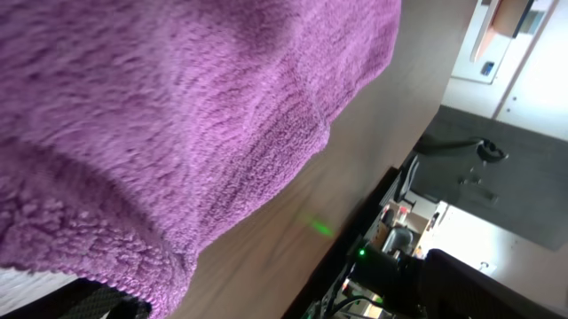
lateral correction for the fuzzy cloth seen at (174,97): left by 4.2 cm
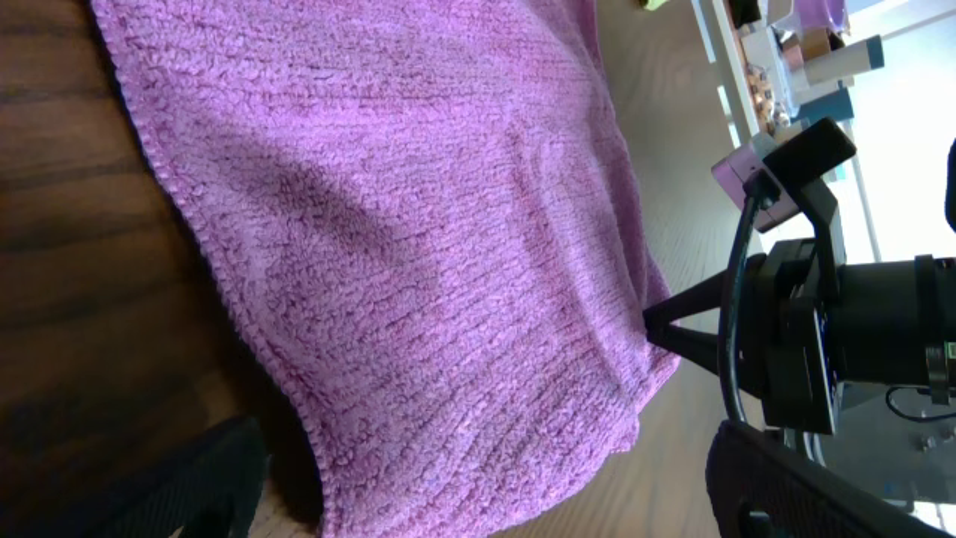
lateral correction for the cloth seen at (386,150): left by 3.0 cm
